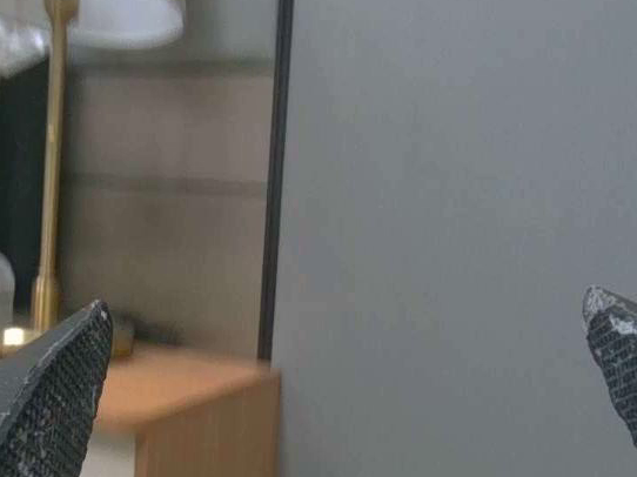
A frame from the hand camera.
The photo places the surface at (532, 454) at a depth of 0.695 meters.
The photo places the surface at (350, 149) at a depth of 0.791 meters.
The photo places the surface at (366, 235) at a depth of 0.789 meters.
